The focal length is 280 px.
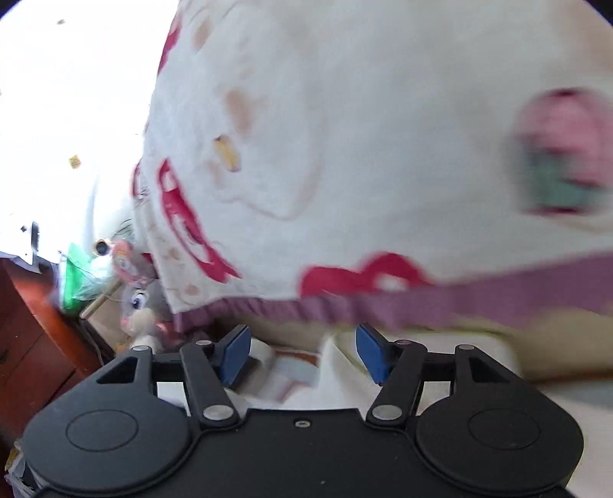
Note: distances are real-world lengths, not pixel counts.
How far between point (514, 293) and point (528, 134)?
0.090m

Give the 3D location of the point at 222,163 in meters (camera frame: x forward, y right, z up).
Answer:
(0.231, -0.068, 0.092)

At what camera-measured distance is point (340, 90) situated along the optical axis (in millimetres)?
142

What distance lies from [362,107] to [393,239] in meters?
0.082

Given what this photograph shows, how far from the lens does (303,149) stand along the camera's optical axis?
17.9 cm

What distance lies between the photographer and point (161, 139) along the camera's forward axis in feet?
0.909

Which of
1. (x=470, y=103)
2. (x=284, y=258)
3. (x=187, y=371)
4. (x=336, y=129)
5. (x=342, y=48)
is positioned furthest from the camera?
(x=284, y=258)

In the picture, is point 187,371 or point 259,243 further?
point 259,243

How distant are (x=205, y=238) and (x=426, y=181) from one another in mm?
235

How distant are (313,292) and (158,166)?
0.241 metres

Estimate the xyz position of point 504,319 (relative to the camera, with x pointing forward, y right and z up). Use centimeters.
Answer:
(14.4, 12.8, -3.2)

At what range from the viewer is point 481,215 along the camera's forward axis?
0.129 metres

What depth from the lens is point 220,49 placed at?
0.569 feet

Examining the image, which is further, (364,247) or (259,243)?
(259,243)

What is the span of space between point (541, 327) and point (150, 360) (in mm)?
204

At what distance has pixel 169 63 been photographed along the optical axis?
21.7 centimetres

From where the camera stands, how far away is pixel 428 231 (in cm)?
15.4

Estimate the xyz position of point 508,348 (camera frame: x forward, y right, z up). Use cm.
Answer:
(15.1, 14.1, -5.4)

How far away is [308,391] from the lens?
26.0cm

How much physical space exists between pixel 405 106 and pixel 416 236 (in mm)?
76

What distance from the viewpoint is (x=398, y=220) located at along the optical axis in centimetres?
16.3

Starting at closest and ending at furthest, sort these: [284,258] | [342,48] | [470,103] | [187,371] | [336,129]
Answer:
1. [187,371]
2. [470,103]
3. [342,48]
4. [336,129]
5. [284,258]

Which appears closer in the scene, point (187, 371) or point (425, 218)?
point (187, 371)
